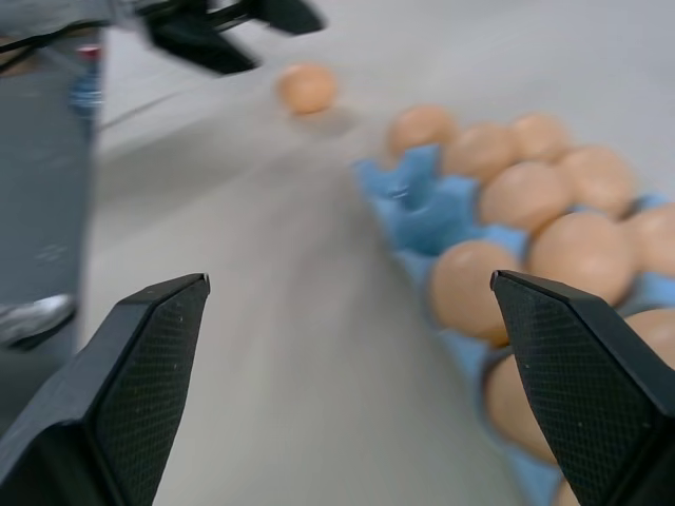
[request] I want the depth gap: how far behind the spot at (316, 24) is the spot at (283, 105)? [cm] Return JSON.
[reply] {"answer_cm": 10.1}
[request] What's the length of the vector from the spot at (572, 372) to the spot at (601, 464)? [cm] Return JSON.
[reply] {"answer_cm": 1.4}
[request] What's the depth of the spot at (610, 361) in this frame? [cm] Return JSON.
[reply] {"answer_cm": 6.2}
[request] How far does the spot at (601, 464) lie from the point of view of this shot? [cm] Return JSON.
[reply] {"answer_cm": 6.4}
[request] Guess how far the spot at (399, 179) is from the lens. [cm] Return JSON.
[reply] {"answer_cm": 27.5}
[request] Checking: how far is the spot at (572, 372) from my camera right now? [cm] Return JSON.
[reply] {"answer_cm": 7.1}
